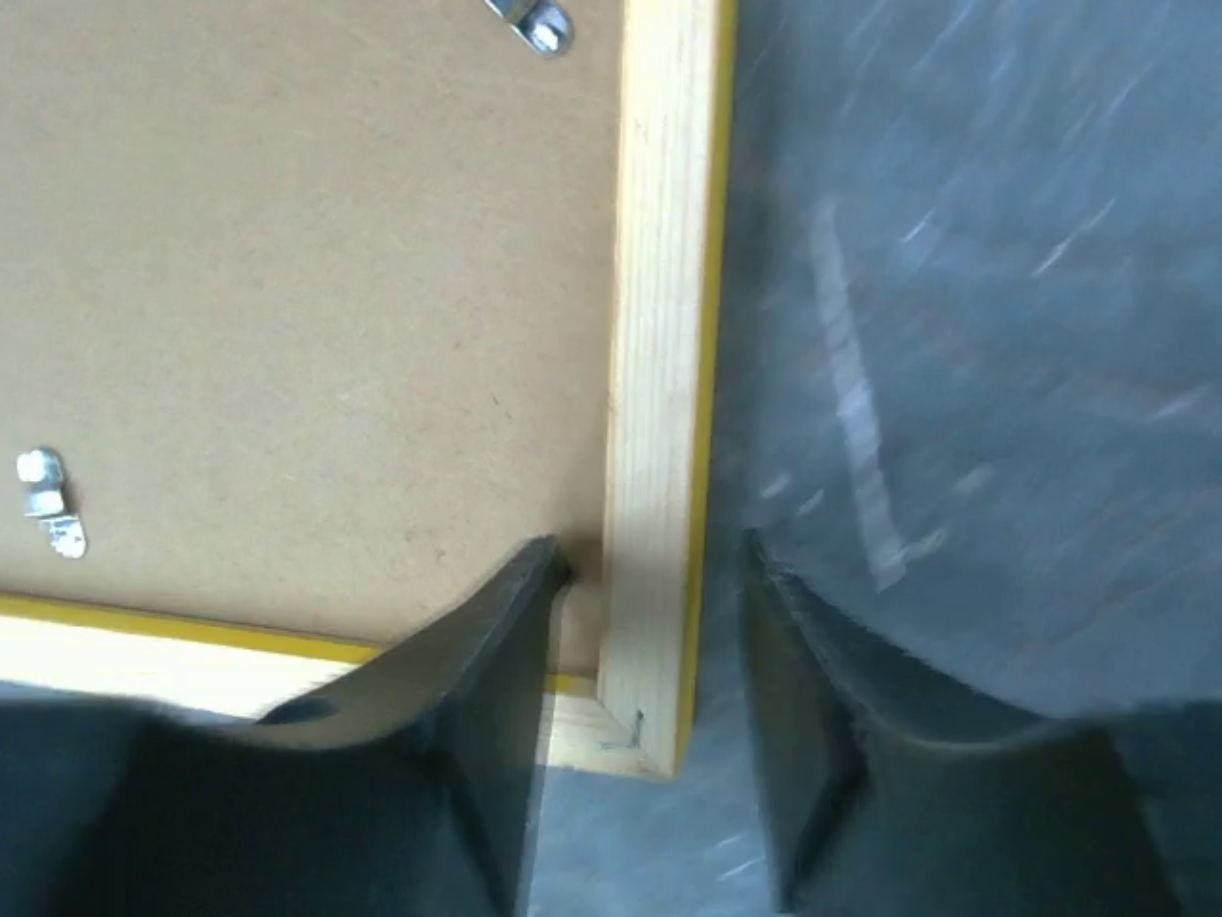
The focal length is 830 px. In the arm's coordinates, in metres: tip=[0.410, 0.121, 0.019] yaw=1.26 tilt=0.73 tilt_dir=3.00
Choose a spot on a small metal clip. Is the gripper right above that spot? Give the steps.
Small metal clip: at (39, 467)
Where the gripper would land: (647, 554)
Gap right in the picture ≈ -0.131 m
Gap up in the picture ≈ 0.012 m
Picture right, in the arm's axes = (cos(yaw), sin(yaw)) = (cos(1.26), sin(1.26)) = (0.306, 0.952)
Picture up, in the arm's axes = (-sin(yaw), cos(yaw)) = (-0.952, 0.306)
Move = gap right × picture right + gap up × picture up = -0.131 × (0.306, 0.952) + 0.012 × (-0.952, 0.306) = (-0.052, -0.121) m
Target = tip + move = (0.410, 0.121) + (-0.052, -0.121) = (0.358, 0.000) m
Distance to move = √((-0.052)² + (-0.121)²) = 0.132 m
Lined up (within 0.02 m)? 0.132 ≥ 0.02, so no
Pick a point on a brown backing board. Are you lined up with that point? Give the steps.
Brown backing board: at (235, 220)
Where the gripper would land: (647, 554)
Gap right in the picture ≈ -0.079 m
Gap up in the picture ≈ 0.060 m
Picture right, in the arm's axes = (cos(yaw), sin(yaw)) = (cos(1.26), sin(1.26)) = (0.306, 0.952)
Picture up, in the arm's axes = (-sin(yaw), cos(yaw)) = (-0.952, 0.306)
Move = gap right × picture right + gap up × picture up = -0.079 × (0.306, 0.952) + 0.060 × (-0.952, 0.306) = (-0.081, -0.057) m
Target = tip + move = (0.410, 0.121) + (-0.081, -0.057) = (0.329, 0.064) m
Distance to move = √((-0.081)² + (-0.057)²) = 0.099 m
Lined up (within 0.02 m)? 0.099 ≥ 0.02, so no
